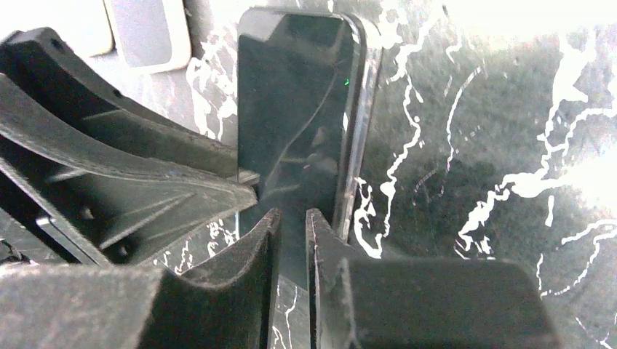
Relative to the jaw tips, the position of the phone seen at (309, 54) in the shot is higher.
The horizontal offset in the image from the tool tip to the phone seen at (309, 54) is 0.3 inches to the right.
